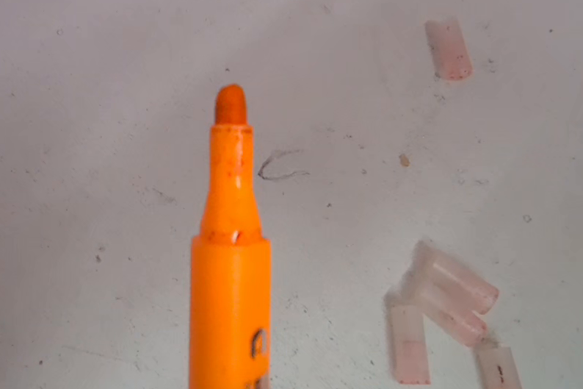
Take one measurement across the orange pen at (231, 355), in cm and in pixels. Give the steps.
Actual span ~ 1.4 cm
Edge pixels: (189, 355), (268, 356)
Span in pixels = sqrt((268 - 189)**2 + (356 - 355)**2) = 79 px
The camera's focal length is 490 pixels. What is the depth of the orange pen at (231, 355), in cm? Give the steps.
Distance = focal length * actual span / span in pixels = 490 * 1.4 / 79 = 8.7 cm
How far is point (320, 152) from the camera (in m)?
0.295
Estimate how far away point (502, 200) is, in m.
0.293
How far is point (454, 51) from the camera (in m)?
0.315
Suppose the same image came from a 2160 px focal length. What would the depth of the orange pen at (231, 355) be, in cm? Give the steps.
Distance = focal length * actual span / span in pixels = 2160 * 1.4 / 79 = 38.3 cm
